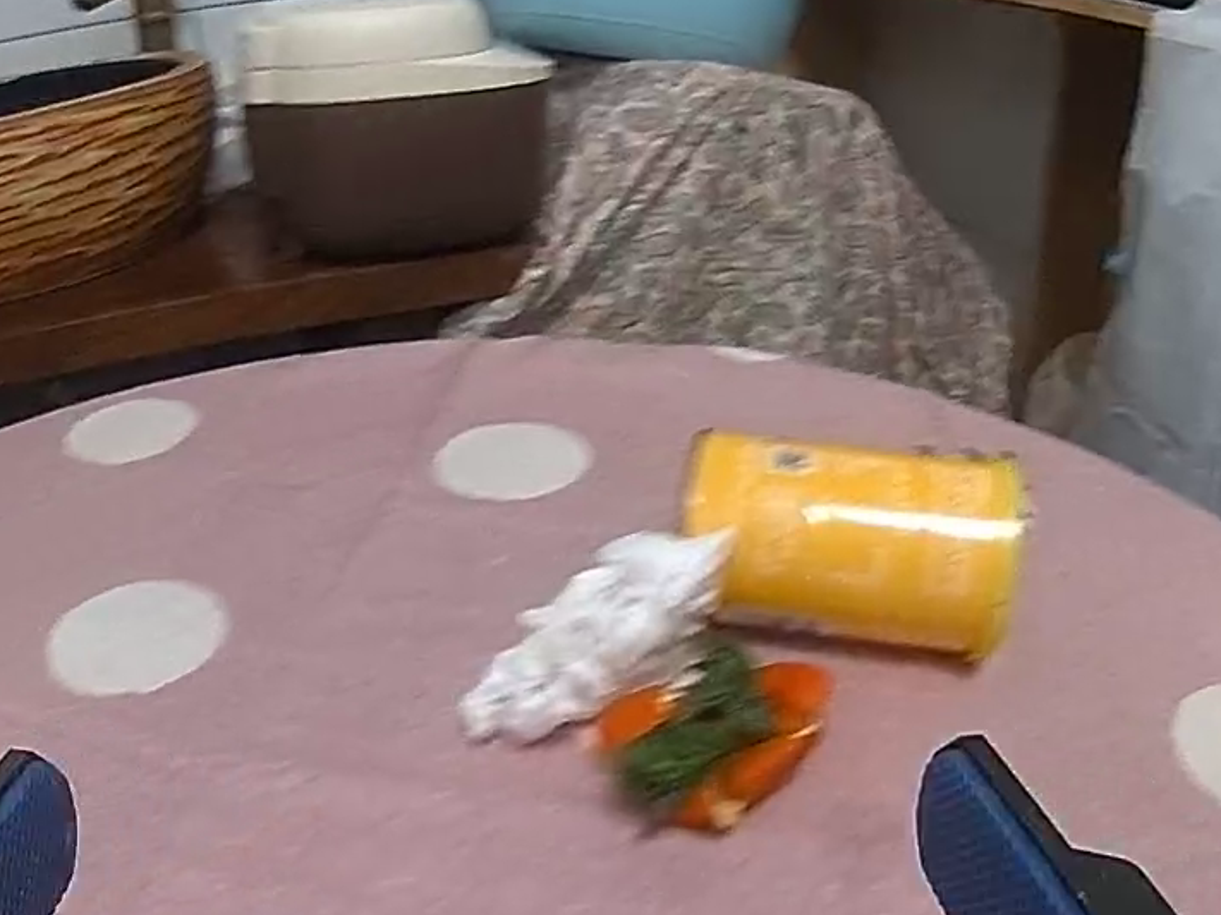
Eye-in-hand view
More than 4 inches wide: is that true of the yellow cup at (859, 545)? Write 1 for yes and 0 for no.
0
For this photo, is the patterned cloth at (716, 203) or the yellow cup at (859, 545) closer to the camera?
The yellow cup is in front.
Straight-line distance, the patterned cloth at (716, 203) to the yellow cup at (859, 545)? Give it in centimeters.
Just about 54.7 centimeters.
